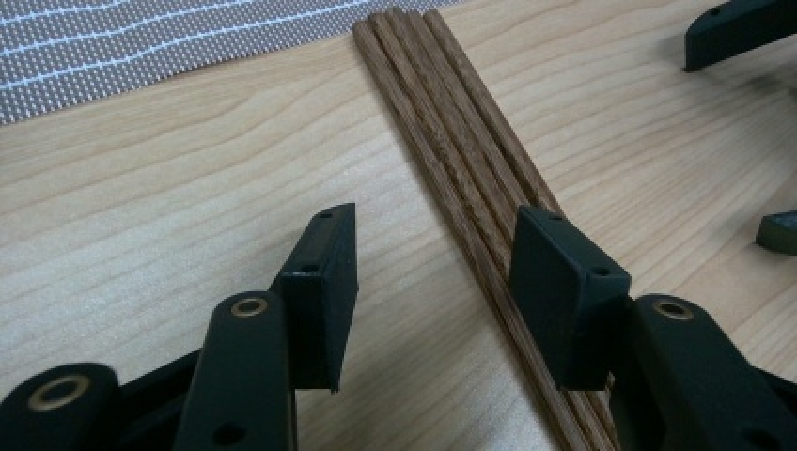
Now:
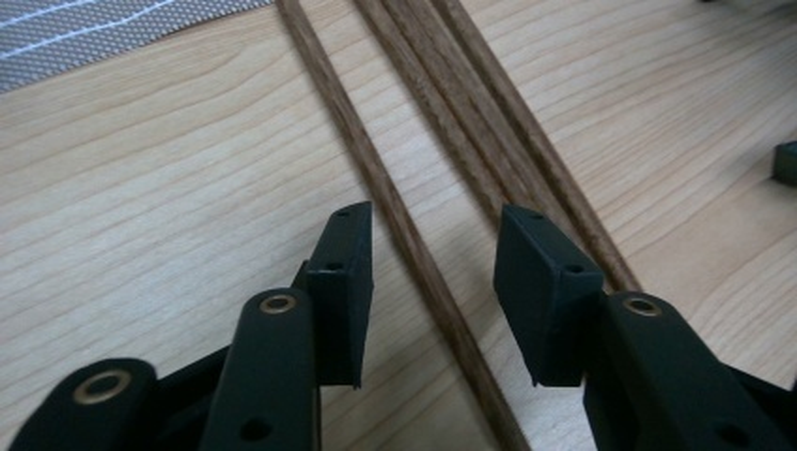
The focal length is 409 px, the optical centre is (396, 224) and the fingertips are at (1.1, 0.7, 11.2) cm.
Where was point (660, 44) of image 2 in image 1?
[652, 109]
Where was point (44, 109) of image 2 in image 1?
[36, 149]
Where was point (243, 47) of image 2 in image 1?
[252, 92]
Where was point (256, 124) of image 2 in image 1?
[265, 174]
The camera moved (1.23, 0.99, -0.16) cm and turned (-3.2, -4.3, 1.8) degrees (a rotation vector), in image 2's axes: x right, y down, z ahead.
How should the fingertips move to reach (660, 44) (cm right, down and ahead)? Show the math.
Same point in image 1: (652, 109)
Lens distortion: small
Corrected for the turn = (652, 109) rotated by (3.2, 4.3, -1.8) degrees = (698, 68)
Parallax in x = 698 - 660 = 38 px
Pixels from centre = 698 - 396 = 302 px
Depth = (focal length · move right - pixels from centre · move ahead) / parallax = (409 · 1.23 - 302 · (-0.16)) / 38 = (503.07 - (-48.32)) / 38 = 551.39 / 38 = 14.5 cm
Right of the camera ≈ 9.5 cm
Down from the camera ≈ -6.5 cm
From the fingertips = (right, down, depth) - fingertips = (9.5, -6.5, 14.5) - (1.1, 0.7, 11.2) = (8.4, -7.2, 3.3) cm
Between the fingers? no
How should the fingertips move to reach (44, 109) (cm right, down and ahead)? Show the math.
Same point in image 1: (36, 149)
Lens distortion: small
Corrected for the turn = (36, 149) rotated by (3.2, 4.3, -1.8) degrees = (81, 141)
Parallax in x = 81 - 44 = 37 px
Pixels from centre = 81 - 396 = -315 px
Depth = (focal length · move right - pixels from centre · move ahead) / parallax = (409 · 1.23 - (-315) · (-0.16)) / 37 = (503.07 - 50.4) / 37 = 452.67 / 37 = 12.2 cm
Right of the camera ≈ -10.7 cm
Down from the camera ≈ -3.5 cm
From the fingertips = (right, down, depth) - fingertips = (-10.7, -3.5, 12.2) - (1.1, 0.7, 11.2) = (-11.8, -4.2, 1.0) cm
Between the fingers? no
